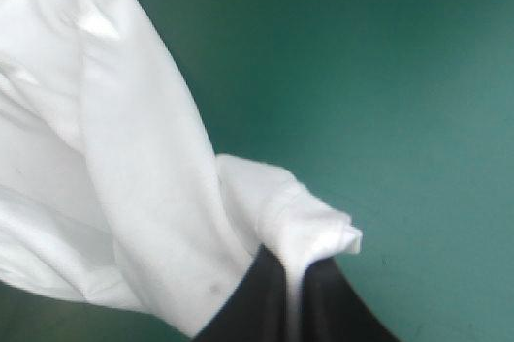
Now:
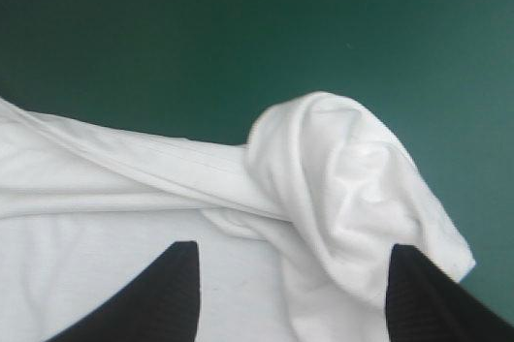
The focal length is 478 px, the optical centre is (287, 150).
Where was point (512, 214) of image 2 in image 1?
[513, 63]
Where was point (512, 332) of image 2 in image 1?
on the gripper
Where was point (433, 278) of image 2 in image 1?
on the gripper
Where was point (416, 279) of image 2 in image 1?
on the gripper
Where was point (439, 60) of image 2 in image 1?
out of view
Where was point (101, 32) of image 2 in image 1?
out of view
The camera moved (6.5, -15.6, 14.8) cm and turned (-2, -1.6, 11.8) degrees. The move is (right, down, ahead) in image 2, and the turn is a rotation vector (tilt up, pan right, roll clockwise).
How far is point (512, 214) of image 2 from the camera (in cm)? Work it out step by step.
In image 1: (513, 63)
Lens distortion: small
Corrected for the turn = (513, 63) rotated by (2, 1.6, -11.8) degrees = (507, -2)
Disparity in y = -2 − 214 = -216 px
Pixels from centre = -2 − 150 = -152 px
Depth = (focal length × move down − pixels from centre × move ahead) / disparity = (478 × (-15.6) − (-152) × 14.8) / (-216) = (-7456.8 − (-2249.6)) / (-216) = -5207.2 / (-216) = 24.1 cm
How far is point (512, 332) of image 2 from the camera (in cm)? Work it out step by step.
In image 1: it moves with the camera, so can't triangulate
Depth ≈ 8.1 cm
